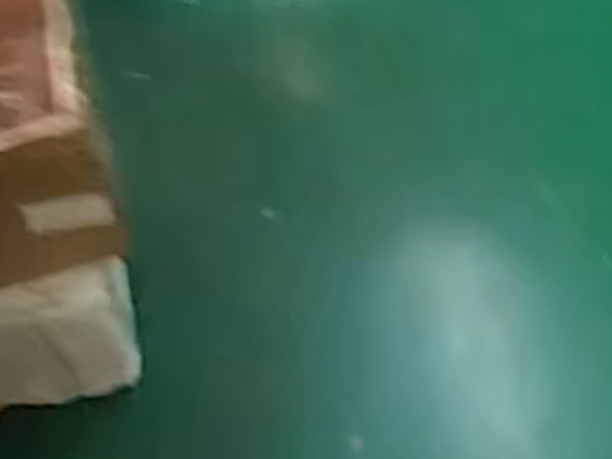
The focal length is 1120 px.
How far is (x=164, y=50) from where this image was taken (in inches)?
66.87

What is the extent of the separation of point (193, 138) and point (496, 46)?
0.50m

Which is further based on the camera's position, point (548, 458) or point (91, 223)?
point (548, 458)

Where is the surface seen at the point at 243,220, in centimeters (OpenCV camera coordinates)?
(-9.1, -1.2, 165.0)

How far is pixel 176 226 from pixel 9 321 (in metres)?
0.42

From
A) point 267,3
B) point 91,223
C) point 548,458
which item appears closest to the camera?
point 91,223

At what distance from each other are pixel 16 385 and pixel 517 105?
855 millimetres

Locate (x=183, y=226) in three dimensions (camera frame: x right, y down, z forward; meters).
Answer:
(-0.177, -0.004, 1.633)

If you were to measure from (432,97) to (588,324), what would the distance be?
1.374 feet

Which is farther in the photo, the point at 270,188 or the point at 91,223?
the point at 270,188

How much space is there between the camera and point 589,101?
1.76m

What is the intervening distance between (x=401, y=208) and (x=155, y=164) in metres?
0.37

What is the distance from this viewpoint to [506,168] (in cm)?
170.6

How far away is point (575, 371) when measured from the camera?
5.386 feet

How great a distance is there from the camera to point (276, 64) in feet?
5.64

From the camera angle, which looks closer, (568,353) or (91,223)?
(91,223)

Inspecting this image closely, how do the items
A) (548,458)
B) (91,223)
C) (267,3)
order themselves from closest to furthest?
1. (91,223)
2. (548,458)
3. (267,3)

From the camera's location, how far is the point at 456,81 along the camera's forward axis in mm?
1740

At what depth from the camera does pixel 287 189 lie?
167.3 cm

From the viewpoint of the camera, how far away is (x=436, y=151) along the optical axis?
67.18 inches

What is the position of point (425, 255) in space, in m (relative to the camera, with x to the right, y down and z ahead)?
(0.177, 0.038, 1.662)

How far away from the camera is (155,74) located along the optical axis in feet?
5.56

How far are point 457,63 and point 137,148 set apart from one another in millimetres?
514
